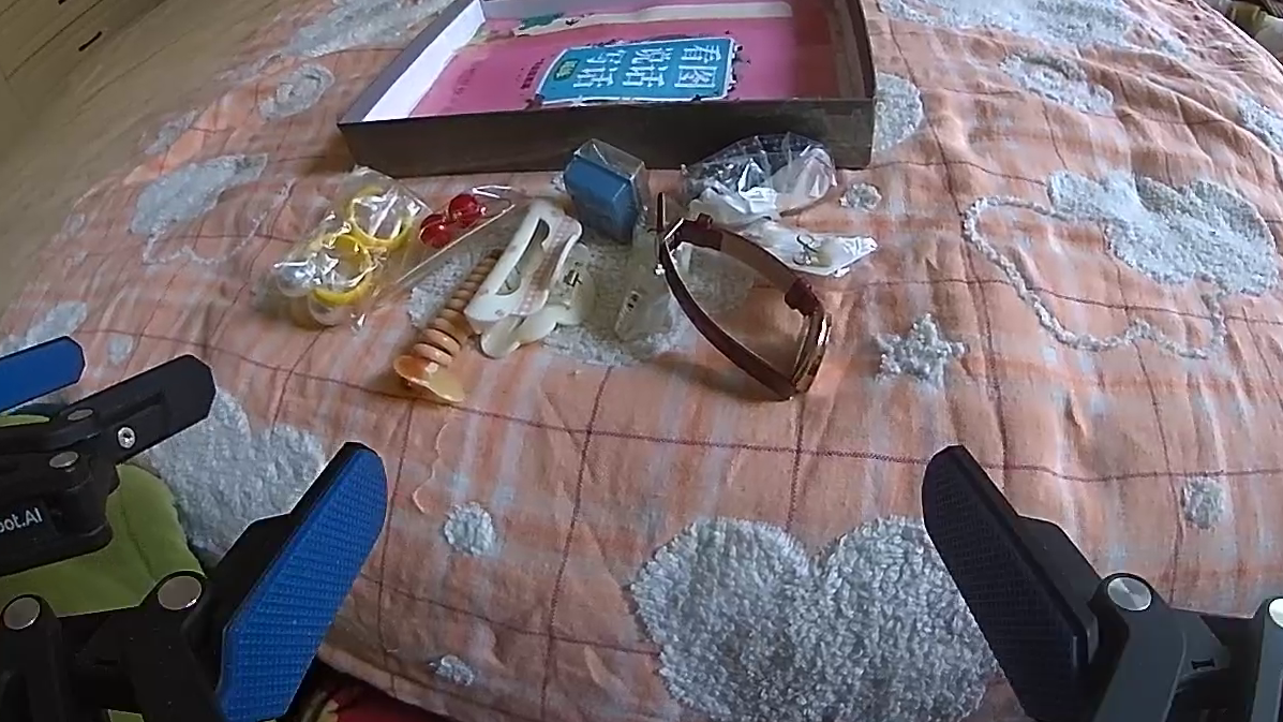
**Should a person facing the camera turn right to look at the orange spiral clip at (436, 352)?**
Yes

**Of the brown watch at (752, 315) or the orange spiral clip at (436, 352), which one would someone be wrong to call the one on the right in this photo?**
The orange spiral clip

